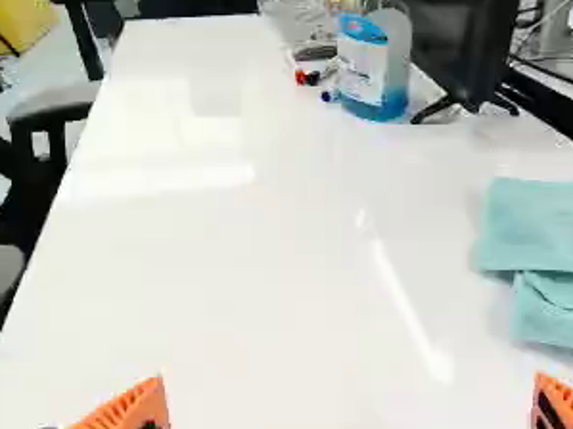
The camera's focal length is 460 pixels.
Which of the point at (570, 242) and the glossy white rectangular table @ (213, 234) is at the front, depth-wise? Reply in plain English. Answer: Out of the point at (570, 242) and the glossy white rectangular table @ (213, 234), closest to the camera is the point at (570, 242).
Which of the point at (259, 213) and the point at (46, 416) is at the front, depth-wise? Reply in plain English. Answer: Out of the point at (259, 213) and the point at (46, 416), closest to the camera is the point at (46, 416).
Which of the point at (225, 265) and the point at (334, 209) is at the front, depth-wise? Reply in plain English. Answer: Out of the point at (225, 265) and the point at (334, 209), closest to the camera is the point at (225, 265).
